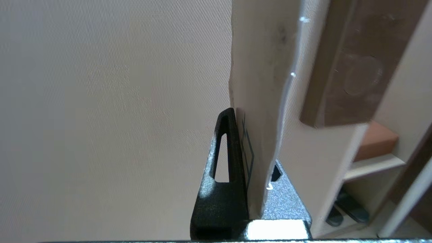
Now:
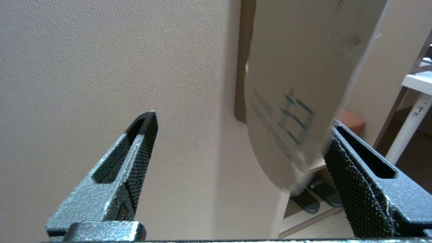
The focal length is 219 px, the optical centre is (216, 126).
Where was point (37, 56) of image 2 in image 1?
[149, 52]
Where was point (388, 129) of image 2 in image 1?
[426, 146]
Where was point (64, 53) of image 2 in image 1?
[170, 50]
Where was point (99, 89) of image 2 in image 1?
[191, 85]
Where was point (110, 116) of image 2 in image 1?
[195, 110]
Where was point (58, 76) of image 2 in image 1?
[161, 71]
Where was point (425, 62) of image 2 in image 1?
out of view
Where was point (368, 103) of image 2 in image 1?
[403, 117]
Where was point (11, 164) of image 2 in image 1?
[107, 147]
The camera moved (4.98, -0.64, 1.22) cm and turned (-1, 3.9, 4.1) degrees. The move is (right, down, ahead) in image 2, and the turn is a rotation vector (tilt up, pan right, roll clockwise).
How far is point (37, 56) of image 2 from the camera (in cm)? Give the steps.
Same point in image 1: (149, 52)
Lens distortion: small
With the camera's turn undone = (149, 52) rotated by (1, -3.9, -4.1) degrees = (126, 52)
Disparity in x = 126 − 37 = 89 px
Pixels from centre = 126 − 216 = -90 px
Depth = (focal length × move right − pixels from centre × move ahead) / disparity = (219 × 4.98 − (-90) × 1.22) / 89 = (1090.62 − (-109.8)) / 89 = 1200.42 / 89 = 13.5 cm
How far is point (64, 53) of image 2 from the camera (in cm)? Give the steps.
Same point in image 1: (170, 50)
Lens distortion: small
With the camera's turn undone = (170, 50) rotated by (1, -3.9, -4.1) degrees = (148, 48)
Disparity in x = 148 − 64 = 84 px
Pixels from centre = 148 − 216 = -68 px
Depth = (focal length × move right − pixels from centre × move ahead) / disparity = (219 × 4.98 − (-68) × 1.22) / 84 = (1090.62 − (-82.96)) / 84 = 1173.58 / 84 = 14.0 cm
